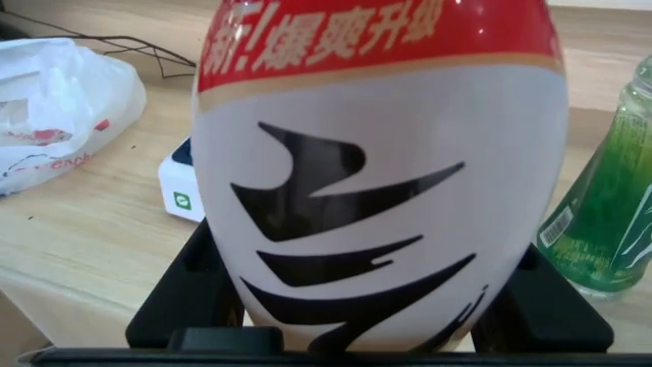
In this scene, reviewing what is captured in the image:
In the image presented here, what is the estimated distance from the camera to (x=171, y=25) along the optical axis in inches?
24.89

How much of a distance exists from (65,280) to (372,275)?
312mm

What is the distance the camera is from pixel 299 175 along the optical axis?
55 mm

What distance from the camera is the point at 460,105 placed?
1.99 inches

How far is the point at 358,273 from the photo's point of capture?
0.198ft

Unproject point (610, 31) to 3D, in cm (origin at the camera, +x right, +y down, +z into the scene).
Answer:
(38.5, -20.6, 44.5)

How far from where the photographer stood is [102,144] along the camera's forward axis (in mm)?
402

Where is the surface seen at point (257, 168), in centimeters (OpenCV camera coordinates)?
(-1.1, -0.3, 5.7)

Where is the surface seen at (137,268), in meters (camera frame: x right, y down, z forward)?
(-0.159, 0.072, 0.284)

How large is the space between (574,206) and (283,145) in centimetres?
27.1

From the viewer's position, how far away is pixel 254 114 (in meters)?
0.054

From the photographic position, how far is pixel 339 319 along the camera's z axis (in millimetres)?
66

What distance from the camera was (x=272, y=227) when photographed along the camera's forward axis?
0.061m

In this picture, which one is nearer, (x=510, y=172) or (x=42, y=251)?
(x=510, y=172)

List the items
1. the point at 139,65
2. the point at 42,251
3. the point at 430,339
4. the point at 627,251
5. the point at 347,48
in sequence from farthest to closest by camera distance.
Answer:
the point at 139,65, the point at 42,251, the point at 627,251, the point at 430,339, the point at 347,48

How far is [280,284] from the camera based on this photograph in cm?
6.6

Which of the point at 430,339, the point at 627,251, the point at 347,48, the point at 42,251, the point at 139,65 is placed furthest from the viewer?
the point at 139,65

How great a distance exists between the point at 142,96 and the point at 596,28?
635 millimetres

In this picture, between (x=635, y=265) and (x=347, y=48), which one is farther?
(x=635, y=265)

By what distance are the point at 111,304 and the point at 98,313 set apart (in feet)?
0.080

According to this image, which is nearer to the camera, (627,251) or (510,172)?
(510,172)

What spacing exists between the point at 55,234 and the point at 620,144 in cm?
45.3
